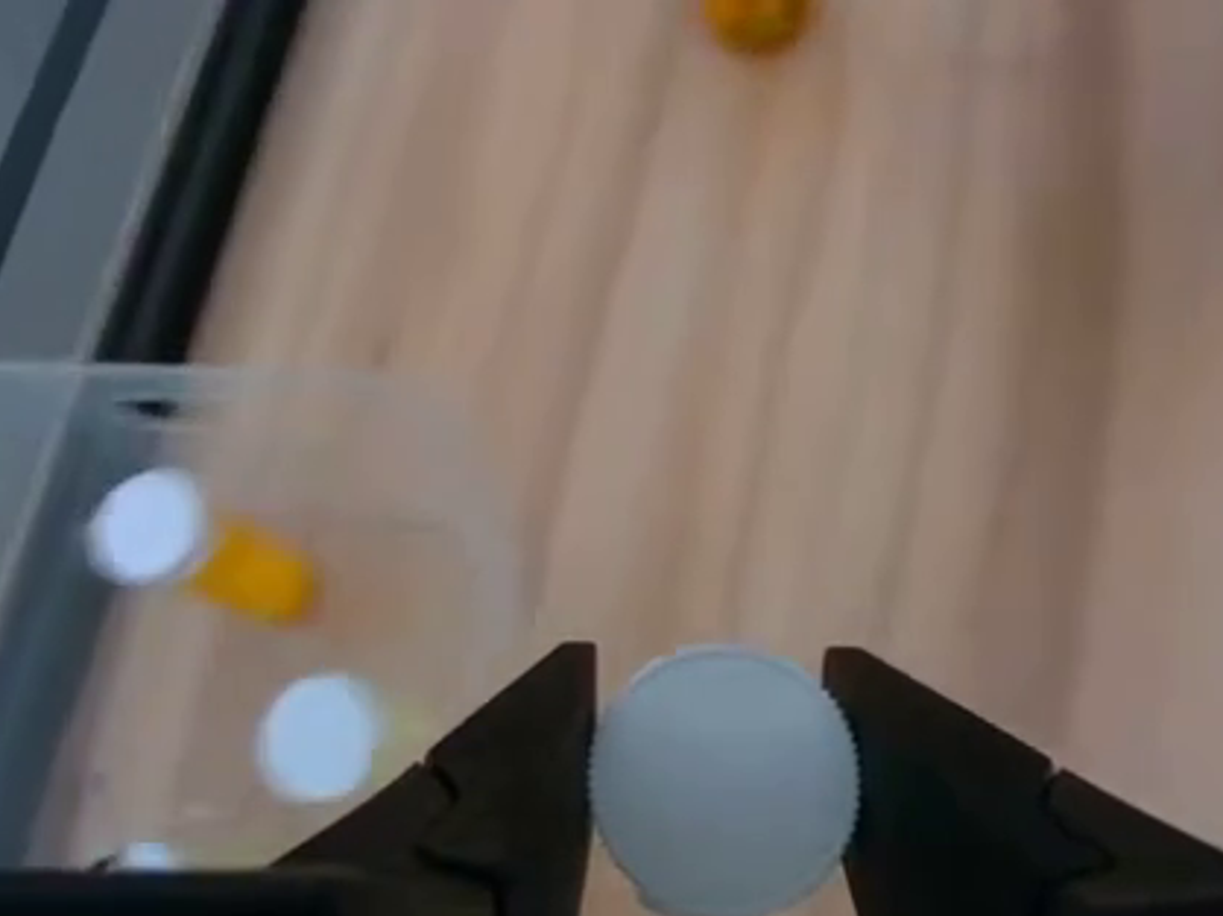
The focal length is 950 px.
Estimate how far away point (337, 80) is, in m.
0.30
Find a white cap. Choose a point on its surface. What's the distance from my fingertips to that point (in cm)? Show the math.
Where the fingertips would meet: at (724, 701), depth ≈ 11.0 cm
White cap: at (724, 750), depth ≈ 8.8 cm
Ahead = object depth − fingertip depth = 8.8 − 11.0 = -2.2 cm
Right of the fingertips ≈ -0.2 cm
Down from the fingertips ≈ 0.1 cm
Total distance = √(ahead² + right² + down²) = √((-2.2)² + (-0.2)² + 0.1²) = 2.2 cm
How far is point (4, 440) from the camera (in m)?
0.23
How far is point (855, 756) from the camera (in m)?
0.09
